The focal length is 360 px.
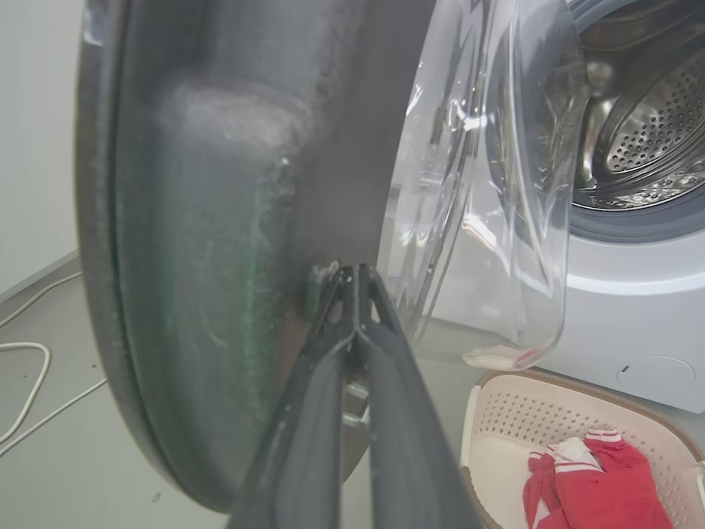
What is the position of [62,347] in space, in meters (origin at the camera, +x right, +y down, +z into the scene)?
(-0.600, 0.173, 0.753)

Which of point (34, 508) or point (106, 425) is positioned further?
point (106, 425)

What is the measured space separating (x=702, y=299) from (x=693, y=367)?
14.9cm

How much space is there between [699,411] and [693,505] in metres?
0.287

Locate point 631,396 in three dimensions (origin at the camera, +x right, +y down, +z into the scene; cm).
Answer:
(52.5, 24.9, 65.2)

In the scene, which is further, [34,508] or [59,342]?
[59,342]

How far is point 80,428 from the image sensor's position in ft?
2.028

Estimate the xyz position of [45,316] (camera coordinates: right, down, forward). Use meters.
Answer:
(-0.696, 0.118, 0.823)

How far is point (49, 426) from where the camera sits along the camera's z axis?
61.9cm

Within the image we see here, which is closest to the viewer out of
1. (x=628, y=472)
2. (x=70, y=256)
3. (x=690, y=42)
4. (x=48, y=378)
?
(x=690, y=42)

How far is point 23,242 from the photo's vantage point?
769 millimetres

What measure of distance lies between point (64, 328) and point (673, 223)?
1.140 meters

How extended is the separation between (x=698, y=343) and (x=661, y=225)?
0.713ft

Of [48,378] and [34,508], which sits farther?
[48,378]

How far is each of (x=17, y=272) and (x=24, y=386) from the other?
0.265 metres

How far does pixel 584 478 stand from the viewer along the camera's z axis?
0.464m

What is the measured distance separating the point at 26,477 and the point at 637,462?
910 mm

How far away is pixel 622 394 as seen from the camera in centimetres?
65.6

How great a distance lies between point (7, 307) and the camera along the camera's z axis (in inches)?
33.67

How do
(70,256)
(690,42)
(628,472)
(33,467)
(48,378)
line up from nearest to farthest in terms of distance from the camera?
(690,42)
(628,472)
(33,467)
(48,378)
(70,256)

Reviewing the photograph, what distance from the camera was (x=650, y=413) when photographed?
47.8cm

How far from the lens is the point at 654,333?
21.73 inches

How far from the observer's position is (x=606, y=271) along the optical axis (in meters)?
0.539
